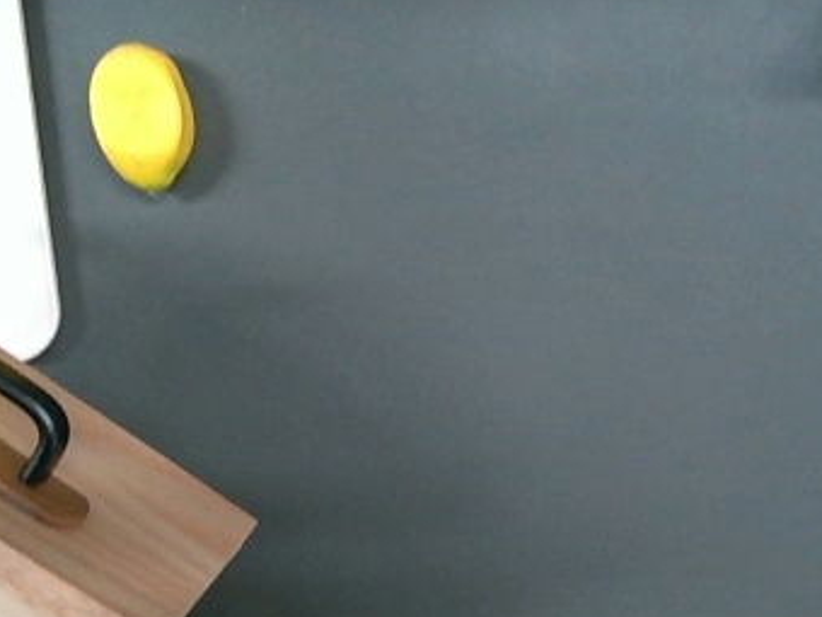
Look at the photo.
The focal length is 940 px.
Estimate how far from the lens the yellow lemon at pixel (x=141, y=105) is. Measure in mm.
About 544 mm from the camera.

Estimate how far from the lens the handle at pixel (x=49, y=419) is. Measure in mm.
About 345 mm from the camera.

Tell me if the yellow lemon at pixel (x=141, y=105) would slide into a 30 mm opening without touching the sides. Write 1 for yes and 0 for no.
0

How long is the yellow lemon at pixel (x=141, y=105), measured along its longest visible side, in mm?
It's 84 mm long.

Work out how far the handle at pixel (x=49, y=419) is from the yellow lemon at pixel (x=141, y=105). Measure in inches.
Straight line: 10.6 in.

